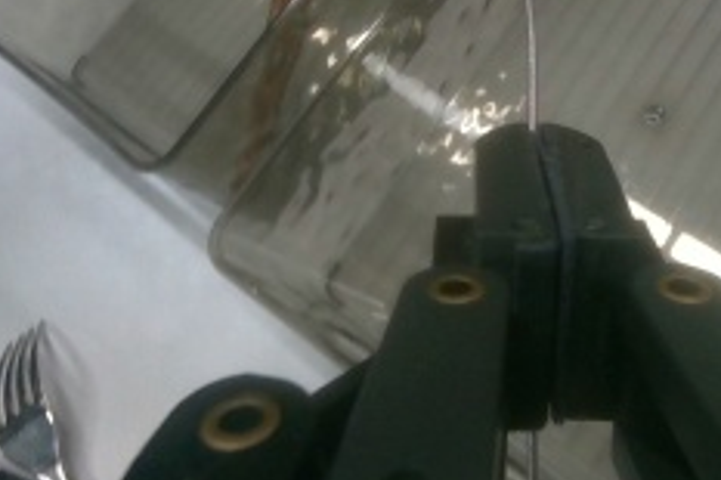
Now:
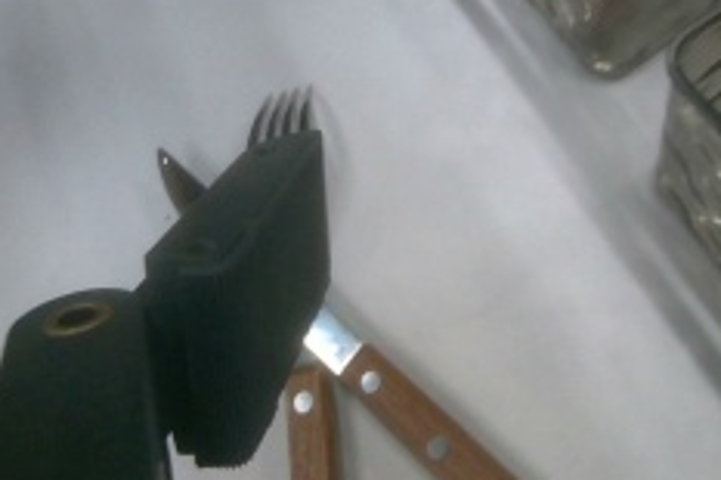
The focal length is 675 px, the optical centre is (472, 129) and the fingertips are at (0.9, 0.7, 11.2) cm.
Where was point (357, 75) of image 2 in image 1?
[77, 297]
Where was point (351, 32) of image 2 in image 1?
[64, 259]
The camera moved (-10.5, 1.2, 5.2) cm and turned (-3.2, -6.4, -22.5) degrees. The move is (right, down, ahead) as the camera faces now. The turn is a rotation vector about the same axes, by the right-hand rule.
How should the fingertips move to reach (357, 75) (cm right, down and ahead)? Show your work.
Same point in image 1: (77, 297)
Lens distortion: small
Without the rotation = (77, 297) rotated by (3.2, 6.4, 22.5) degrees = (149, 111)
Disparity in x = 149 - 357 = -208 px
Pixels from centre = 149 - 472 = -323 px
Depth = (focal length * move right - pixels from centre * move ahead) / disparity = (675 * (-10.5) - (-323) * 5.2) / (-208) = (-7087.5 - (-1679.6)) / (-208) = -5407.9 / (-208) = 26.0 cm
Right of the camera = (x - centre x) * depth / focal length = (357 - 472) * 26.0 / 675 = -4.4 cm
Down from the camera = (y - centre y) * depth / focal length = (75 - 129) * 26.0 / 675 = -2.1 cm
From the fingertips = (right, down, depth) - fingertips = (-4.4, -2.1, 26.0) - (0.9, 0.7, 11.2) = (-5.3, -2.8, 14.8) cm
If I closed now, would that point be between the fingertips? no
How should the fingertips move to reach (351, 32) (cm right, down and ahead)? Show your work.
Same point in image 1: (64, 259)
Lens distortion: small
Without the rotation = (64, 259) rotated by (3.2, 6.4, 22.5) degrees = (150, 74)
Disparity in x = 150 - 351 = -201 px
Pixels from centre = 150 - 472 = -322 px
Depth = (focal length * move right - pixels from centre * move ahead) / disparity = (675 * (-10.5) - (-322) * 5.2) / (-201) = (-7087.5 - (-1674.4)) / (-201) = -5413.1 / (-201) = 26.9 cm
Right of the camera = (x - centre x) * depth / focal length = (351 - 472) * 26.9 / 675 = -4.8 cm
Down from the camera = (y - centre y) * depth / focal length = (32 - 129) * 26.9 / 675 = -3.9 cm
From the fingertips = (right, down, depth) - fingertips = (-4.8, -3.9, 26.9) - (0.9, 0.7, 11.2) = (-5.7, -4.6, 15.7) cm
If I closed now, would that point be between the fingertips? no
